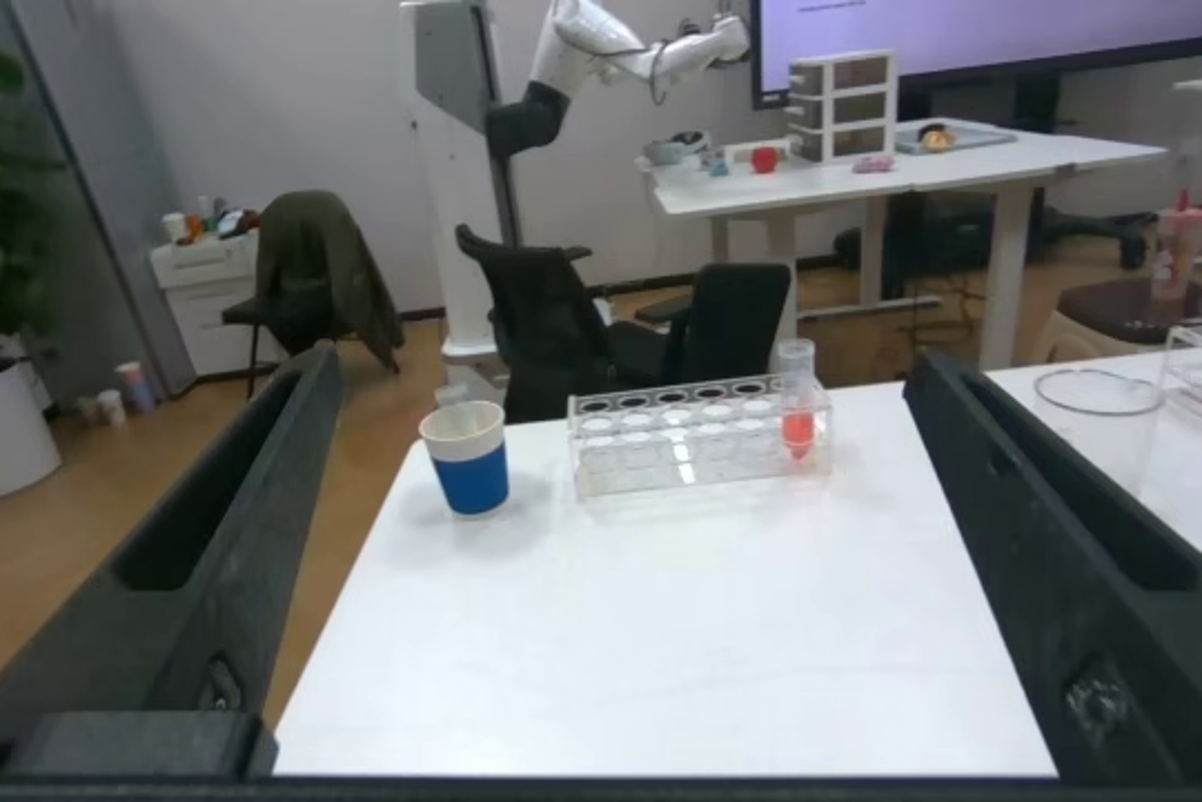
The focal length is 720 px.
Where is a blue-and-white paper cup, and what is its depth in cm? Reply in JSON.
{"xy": [459, 431], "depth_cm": 67.5}
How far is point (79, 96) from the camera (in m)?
2.798
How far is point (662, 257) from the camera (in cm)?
361.0
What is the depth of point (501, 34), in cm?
311.2
